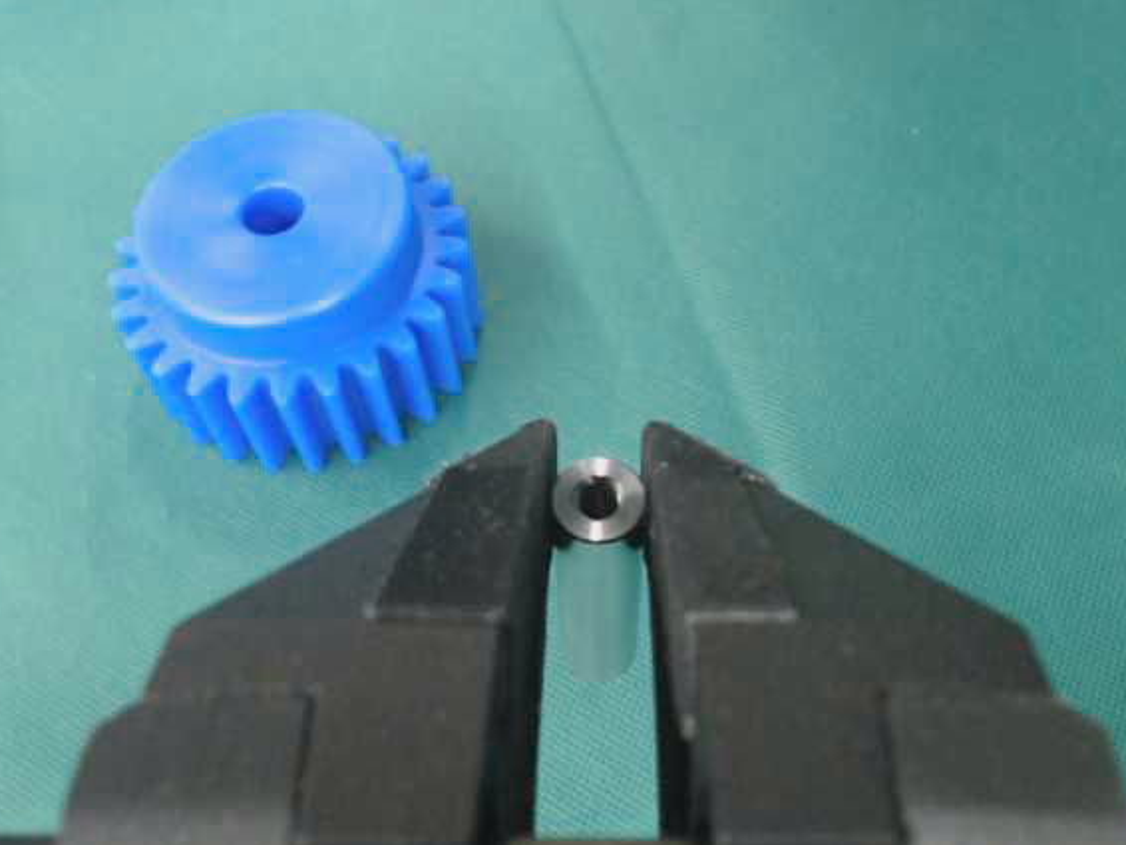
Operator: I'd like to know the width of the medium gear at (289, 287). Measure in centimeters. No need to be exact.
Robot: Maybe 8 centimeters.
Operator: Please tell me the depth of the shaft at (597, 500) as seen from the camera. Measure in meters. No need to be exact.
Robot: That's 0.15 meters.
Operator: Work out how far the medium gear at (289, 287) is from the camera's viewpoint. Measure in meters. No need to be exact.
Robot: The depth is 0.26 meters.
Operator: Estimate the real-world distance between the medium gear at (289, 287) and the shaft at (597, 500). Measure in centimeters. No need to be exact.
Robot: Estimated: 13 centimeters.
